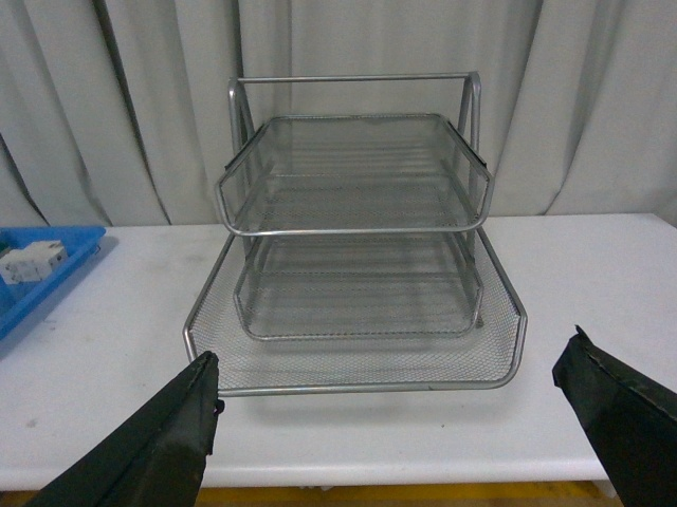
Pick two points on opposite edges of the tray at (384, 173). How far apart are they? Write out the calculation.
Physical size ≈ 24.4 cm
Edge pixels: (223, 176), (487, 172)
Size in the image = √((487 - 223)² + (176 - 172)²) = 264 px
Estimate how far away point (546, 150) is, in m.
0.66
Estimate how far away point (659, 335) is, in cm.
48.1
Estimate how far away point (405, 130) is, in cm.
65.2
